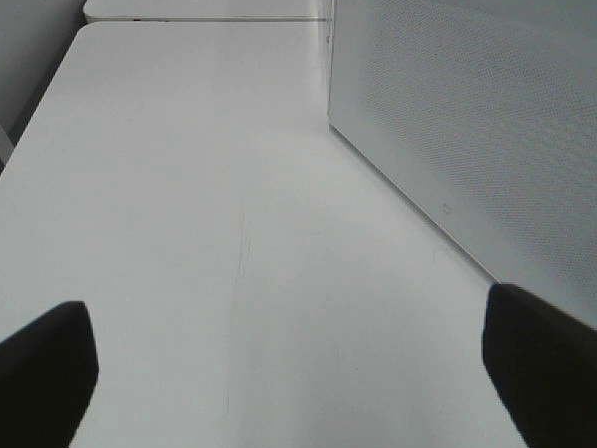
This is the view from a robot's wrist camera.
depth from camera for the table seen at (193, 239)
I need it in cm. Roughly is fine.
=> 45
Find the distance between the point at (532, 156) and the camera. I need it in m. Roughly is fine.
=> 0.32
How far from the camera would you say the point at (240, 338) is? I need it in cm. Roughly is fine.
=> 39
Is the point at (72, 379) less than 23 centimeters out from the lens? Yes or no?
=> Yes.
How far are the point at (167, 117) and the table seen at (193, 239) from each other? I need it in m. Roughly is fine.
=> 0.18
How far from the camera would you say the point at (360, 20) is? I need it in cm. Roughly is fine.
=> 42
